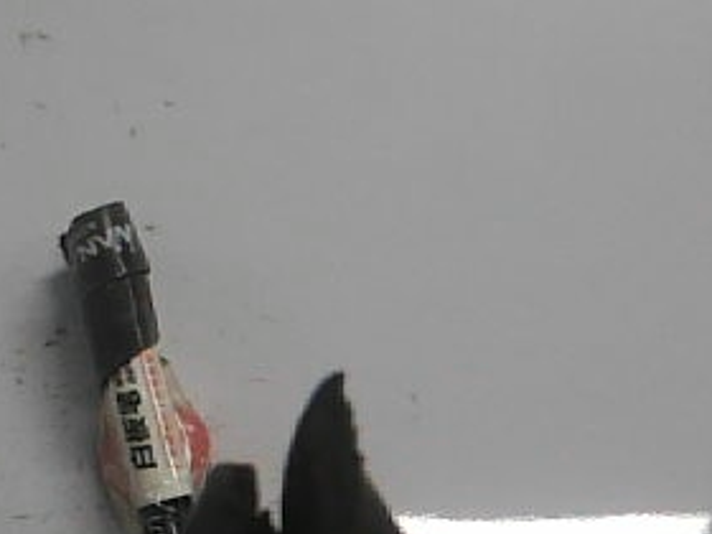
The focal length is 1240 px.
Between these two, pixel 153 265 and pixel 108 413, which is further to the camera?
pixel 153 265

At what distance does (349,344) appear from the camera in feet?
1.167

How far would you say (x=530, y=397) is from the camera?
1.172ft

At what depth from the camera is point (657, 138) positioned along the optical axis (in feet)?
1.253

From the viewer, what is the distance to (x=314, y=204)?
1.197 feet

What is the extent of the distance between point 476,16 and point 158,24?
0.319 feet

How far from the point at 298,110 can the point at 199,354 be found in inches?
3.13

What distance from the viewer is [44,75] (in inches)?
14.39

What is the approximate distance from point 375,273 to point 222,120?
6.4 cm

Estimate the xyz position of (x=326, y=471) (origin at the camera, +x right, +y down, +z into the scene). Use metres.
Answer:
(-0.003, 0.018, 0.109)

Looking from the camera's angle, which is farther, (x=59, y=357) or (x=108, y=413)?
(x=59, y=357)

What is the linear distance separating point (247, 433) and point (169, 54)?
0.381 ft

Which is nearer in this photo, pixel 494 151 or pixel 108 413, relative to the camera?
pixel 108 413

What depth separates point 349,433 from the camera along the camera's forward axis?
0.116m

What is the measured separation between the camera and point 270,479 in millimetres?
345

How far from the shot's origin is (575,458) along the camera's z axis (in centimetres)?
35.4

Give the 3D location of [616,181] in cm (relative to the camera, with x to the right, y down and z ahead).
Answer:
(7.8, -2.5, 37.7)

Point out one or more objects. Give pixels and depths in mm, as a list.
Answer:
- board [698,171]: 380 mm
- marker [133,380]: 319 mm
